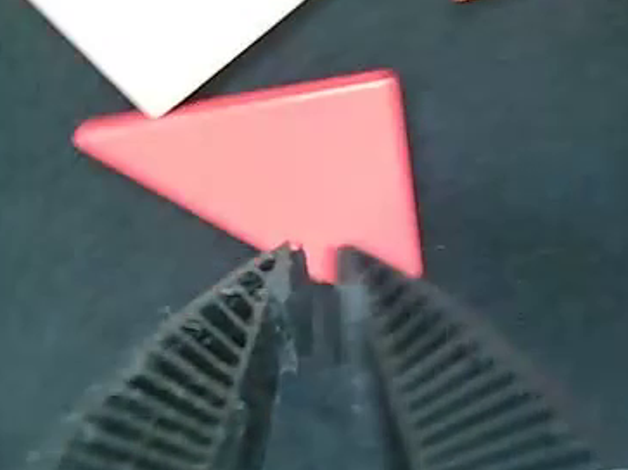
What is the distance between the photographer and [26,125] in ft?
0.577

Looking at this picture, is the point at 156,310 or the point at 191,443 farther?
the point at 156,310

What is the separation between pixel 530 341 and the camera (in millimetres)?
205

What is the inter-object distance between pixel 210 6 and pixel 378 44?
3.7 centimetres

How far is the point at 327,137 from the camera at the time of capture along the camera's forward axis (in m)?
0.174

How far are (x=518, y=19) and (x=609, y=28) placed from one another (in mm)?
22

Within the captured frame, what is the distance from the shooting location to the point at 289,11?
165 millimetres

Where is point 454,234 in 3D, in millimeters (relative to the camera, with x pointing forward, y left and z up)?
(191, -35, 0)

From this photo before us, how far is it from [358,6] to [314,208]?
0.047 m

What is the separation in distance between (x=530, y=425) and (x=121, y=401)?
4.9 centimetres

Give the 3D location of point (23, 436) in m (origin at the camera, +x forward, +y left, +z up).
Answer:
(0.210, 0.072, -0.050)

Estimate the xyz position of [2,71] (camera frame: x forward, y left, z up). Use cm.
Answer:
(17.1, 6.5, 3.5)

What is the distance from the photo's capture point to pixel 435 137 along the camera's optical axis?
18.1 centimetres

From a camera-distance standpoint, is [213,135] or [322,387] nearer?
[213,135]

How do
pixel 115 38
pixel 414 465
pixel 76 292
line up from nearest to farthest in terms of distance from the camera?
pixel 414 465, pixel 115 38, pixel 76 292

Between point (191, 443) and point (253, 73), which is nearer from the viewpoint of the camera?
point (191, 443)

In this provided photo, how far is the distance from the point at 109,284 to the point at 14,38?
6.0cm

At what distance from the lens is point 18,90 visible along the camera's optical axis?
17.3 cm

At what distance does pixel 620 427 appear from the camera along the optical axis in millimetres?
218

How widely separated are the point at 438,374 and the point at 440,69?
0.304 ft

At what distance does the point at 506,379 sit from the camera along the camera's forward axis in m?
0.099

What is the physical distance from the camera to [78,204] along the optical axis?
0.184 metres

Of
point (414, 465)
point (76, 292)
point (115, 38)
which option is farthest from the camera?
point (76, 292)
